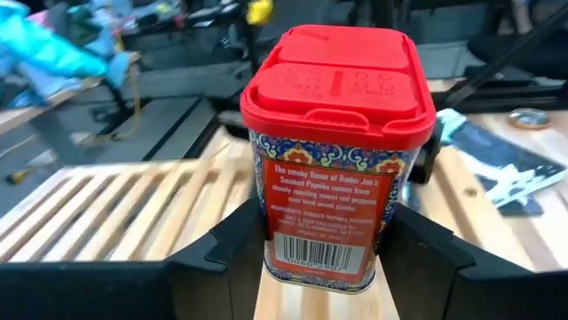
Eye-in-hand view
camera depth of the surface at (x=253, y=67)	2290 millimeters
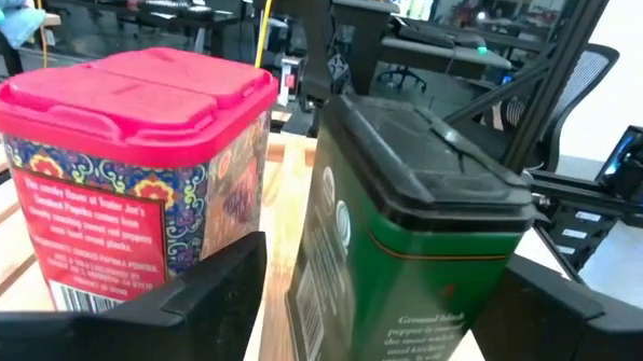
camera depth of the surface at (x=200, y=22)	1881 millimeters
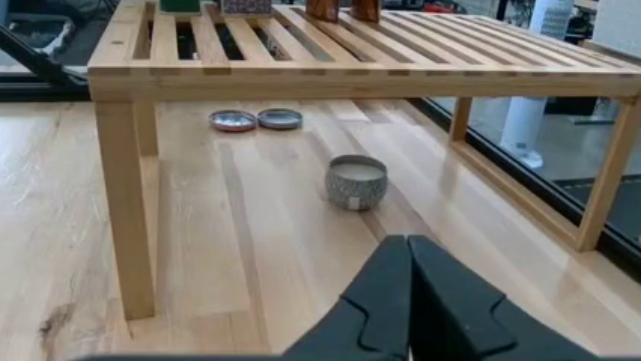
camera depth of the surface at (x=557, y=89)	337 millimeters
